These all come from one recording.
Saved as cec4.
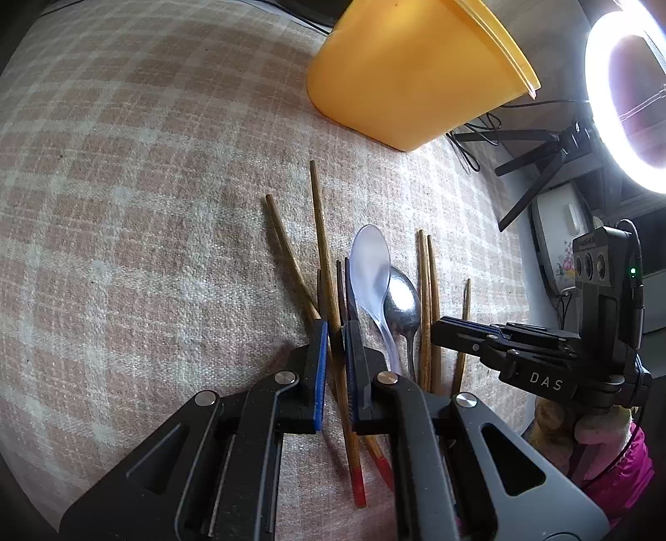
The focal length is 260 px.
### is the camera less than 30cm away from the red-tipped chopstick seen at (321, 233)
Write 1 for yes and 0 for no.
1

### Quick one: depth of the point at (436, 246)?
21.1cm

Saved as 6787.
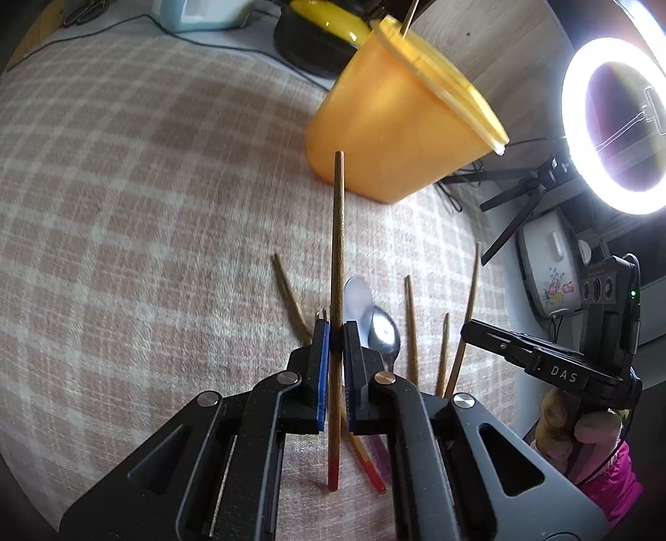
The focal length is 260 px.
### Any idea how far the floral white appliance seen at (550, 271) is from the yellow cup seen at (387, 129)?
52.8cm

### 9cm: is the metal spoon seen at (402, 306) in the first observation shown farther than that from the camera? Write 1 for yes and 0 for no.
1

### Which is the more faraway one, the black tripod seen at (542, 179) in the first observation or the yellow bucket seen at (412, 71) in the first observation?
The black tripod

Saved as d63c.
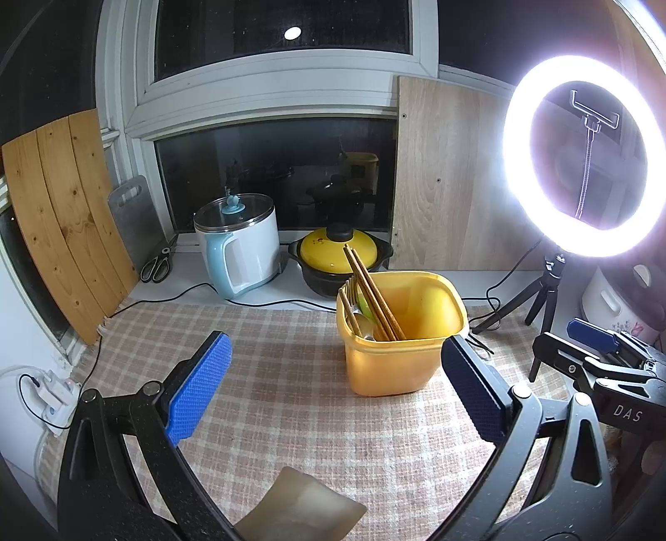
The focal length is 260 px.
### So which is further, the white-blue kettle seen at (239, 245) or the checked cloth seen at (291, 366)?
The white-blue kettle

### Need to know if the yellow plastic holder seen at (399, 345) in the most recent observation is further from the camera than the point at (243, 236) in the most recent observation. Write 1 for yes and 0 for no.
0

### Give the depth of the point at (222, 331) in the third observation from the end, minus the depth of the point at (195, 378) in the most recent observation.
3.5cm

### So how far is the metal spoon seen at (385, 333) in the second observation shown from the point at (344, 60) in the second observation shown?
32.9cm

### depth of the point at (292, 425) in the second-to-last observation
6.1cm

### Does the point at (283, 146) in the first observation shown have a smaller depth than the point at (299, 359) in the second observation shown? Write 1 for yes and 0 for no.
0

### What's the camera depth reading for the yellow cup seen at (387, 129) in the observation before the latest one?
16.1cm

